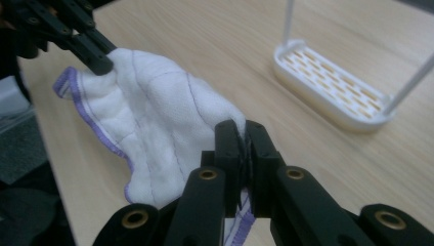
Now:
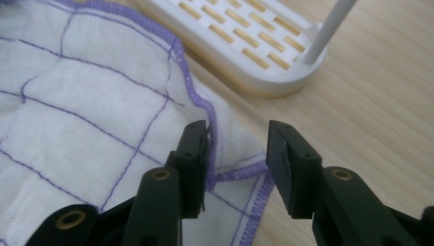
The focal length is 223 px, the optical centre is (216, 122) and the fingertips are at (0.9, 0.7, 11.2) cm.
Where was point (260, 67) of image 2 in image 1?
[353, 114]
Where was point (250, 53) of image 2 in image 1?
[346, 107]
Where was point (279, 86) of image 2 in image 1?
[366, 125]
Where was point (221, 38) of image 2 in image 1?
[330, 96]
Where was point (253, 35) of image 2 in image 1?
[347, 97]
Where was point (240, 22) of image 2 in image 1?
[339, 90]
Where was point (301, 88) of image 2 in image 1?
[378, 130]
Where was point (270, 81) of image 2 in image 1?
[361, 121]
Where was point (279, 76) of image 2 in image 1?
[366, 120]
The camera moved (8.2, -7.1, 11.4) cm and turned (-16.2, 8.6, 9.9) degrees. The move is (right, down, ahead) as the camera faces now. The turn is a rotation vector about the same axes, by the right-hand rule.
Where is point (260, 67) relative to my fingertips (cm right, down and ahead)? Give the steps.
Match in image 1: (353, 114)
Lens distortion: small
Corrected for the turn = (353, 114) rotated by (16.2, -8.6, -9.9) degrees = (309, 31)
Parallax in x = 309 - 260 = 49 px
Pixels from centre = 309 - 216 = 93 px
Depth = (focal length * move right - pixels from centre * move ahead) / parallax = (223 * 8.2 - 93 * 11.4) / 49 = (1828.6 - 1060.2) / 49 = 768.4 / 49 = 15.7 cm
Right of the camera = (x - centre x) * depth / focal length = (260 - 216) * 15.7 / 223 = 3.1 cm
Down from the camera = (y - centre y) * depth / focal length = (67 - 122) * 15.7 / 223 = -3.9 cm
Offset = (right, down, depth) - fingertips = (3.1, -3.9, 15.7) - (0.9, 0.7, 11.2) = (2.2, -4.6, 4.5) cm
Would the fingertips close on that exact spot? no
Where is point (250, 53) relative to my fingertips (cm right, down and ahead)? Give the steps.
Match in image 1: (346, 107)
Lens distortion: small
Corrected for the turn = (346, 107) rotated by (16.2, -8.6, -9.9) degrees = (302, 24)
Parallax in x = 302 - 250 = 52 px
Pixels from centre = 302 - 216 = 86 px
Depth = (focal length * move right - pixels from centre * move ahead) / parallax = (223 * 8.2 - 86 * 11.4) / 52 = (1828.6 - 980.4) / 52 = 848.2 / 52 = 16.3 cm
Right of the camera = (x - centre x) * depth / focal length = (250 - 216) * 16.3 / 223 = 2.5 cm
Down from the camera = (y - centre y) * depth / focal length = (53 - 122) * 16.3 / 223 = -5.0 cm
Offset = (right, down, depth) - fingertips = (2.5, -5.0, 16.3) - (0.9, 0.7, 11.2) = (1.6, -5.7, 5.1) cm
Would the fingertips close on that exact spot? no
